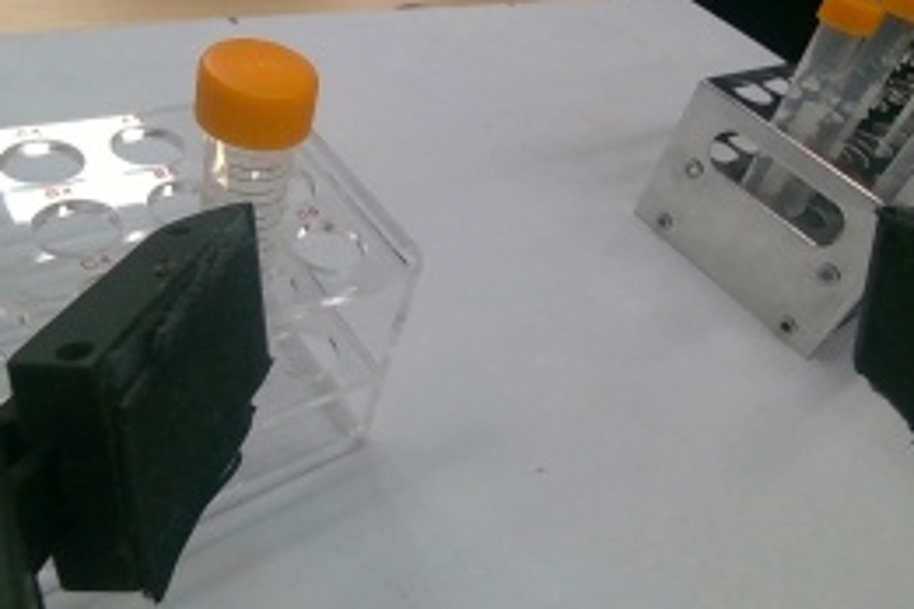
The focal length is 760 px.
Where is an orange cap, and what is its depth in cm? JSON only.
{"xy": [257, 78], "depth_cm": 13.1}
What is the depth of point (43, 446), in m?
0.063
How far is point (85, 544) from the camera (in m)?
0.065
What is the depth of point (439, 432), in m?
0.235
